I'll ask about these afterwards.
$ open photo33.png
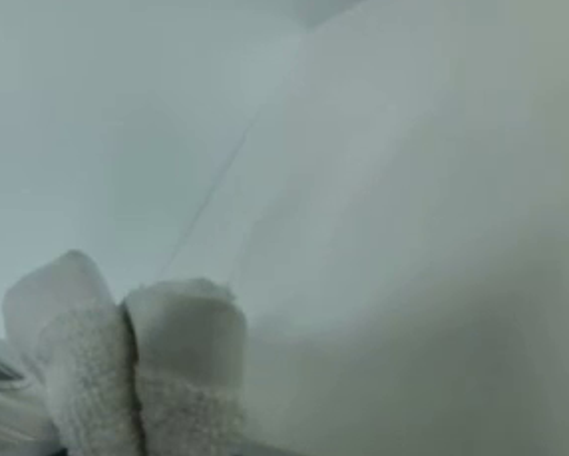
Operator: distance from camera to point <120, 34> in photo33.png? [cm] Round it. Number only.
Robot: 36
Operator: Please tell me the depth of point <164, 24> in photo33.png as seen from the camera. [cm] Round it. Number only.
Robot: 38
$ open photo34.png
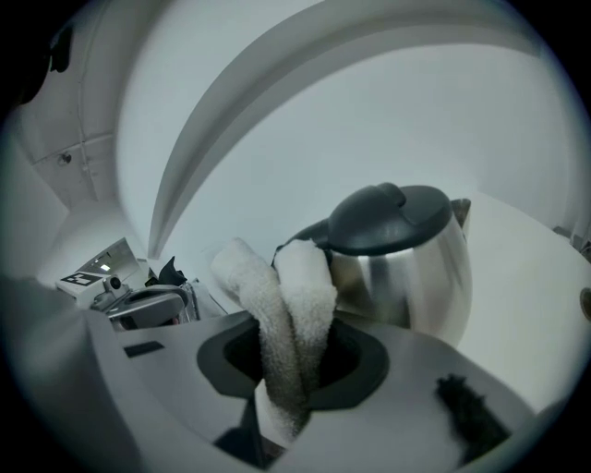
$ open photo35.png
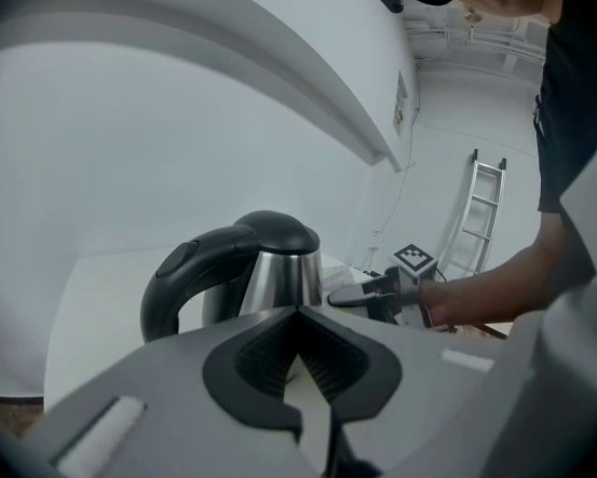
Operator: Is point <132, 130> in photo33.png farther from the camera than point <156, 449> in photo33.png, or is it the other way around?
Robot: point <132, 130> in photo33.png
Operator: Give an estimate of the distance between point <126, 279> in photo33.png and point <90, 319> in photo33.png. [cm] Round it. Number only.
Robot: 49
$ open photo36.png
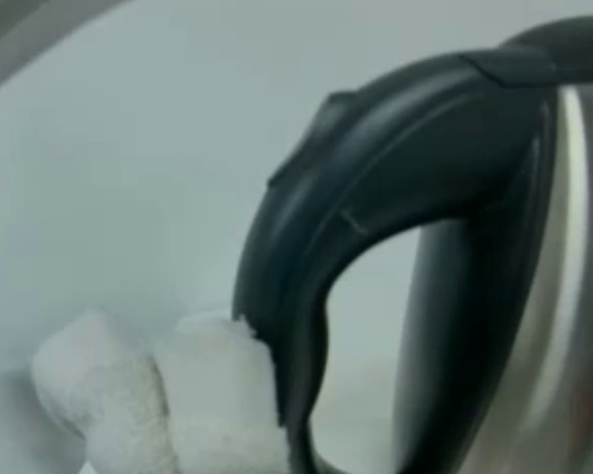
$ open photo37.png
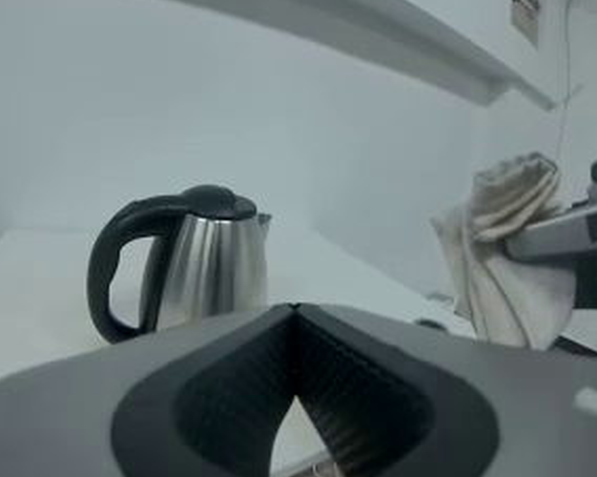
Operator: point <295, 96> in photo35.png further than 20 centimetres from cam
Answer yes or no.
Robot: yes
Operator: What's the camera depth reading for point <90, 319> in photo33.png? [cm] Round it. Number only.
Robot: 7
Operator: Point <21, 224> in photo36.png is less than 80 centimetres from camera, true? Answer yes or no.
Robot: yes
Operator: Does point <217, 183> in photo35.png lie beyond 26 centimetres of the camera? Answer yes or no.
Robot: yes
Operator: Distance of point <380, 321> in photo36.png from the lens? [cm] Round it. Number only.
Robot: 43
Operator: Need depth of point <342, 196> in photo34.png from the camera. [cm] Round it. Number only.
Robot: 47
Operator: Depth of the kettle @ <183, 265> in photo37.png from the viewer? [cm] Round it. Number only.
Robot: 30
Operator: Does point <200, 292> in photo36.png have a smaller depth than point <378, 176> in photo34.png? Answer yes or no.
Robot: no
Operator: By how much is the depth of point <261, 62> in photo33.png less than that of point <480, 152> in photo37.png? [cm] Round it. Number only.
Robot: 82
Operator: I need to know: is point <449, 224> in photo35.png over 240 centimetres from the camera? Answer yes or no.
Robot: no
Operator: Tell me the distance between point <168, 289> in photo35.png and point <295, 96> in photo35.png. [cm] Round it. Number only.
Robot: 71
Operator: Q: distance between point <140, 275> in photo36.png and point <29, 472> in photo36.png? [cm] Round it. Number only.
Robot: 106
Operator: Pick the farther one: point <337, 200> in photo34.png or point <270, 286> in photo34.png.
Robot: point <337, 200> in photo34.png
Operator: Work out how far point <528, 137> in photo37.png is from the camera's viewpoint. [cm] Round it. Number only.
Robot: 133
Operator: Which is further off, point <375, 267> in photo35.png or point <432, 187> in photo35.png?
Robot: point <375, 267> in photo35.png
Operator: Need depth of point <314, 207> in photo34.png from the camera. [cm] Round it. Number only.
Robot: 53
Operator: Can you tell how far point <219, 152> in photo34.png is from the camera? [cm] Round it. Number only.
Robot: 55
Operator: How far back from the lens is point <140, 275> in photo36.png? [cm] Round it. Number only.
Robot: 51
